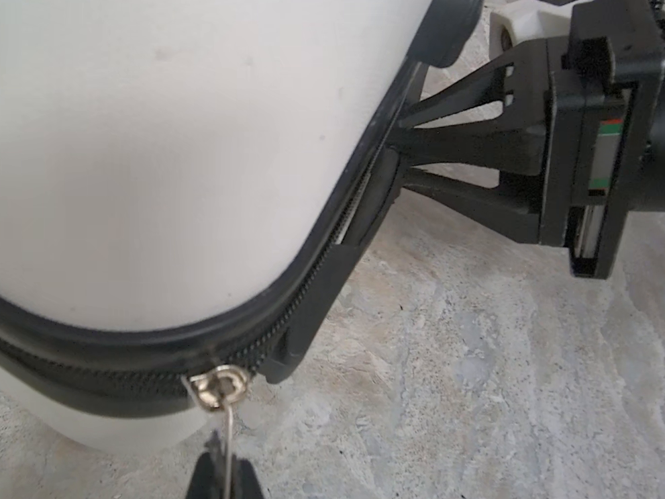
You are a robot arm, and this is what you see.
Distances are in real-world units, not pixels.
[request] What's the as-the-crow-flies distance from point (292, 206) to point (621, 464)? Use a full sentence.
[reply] The distance separating point (292, 206) and point (621, 464) is roughly 24.4 centimeters.
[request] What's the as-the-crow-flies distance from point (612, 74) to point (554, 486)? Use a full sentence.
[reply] The distance separating point (612, 74) and point (554, 486) is roughly 16.4 centimeters.
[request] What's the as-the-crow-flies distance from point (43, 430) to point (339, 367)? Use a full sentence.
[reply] The distance separating point (43, 430) and point (339, 367) is roughly 13.6 centimeters.
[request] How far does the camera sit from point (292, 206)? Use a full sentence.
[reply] The distance between the camera and point (292, 206) comes out to 7.7 centimeters.
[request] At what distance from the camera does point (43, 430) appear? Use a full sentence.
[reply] Measured from the camera, point (43, 430) is 16.8 centimeters away.
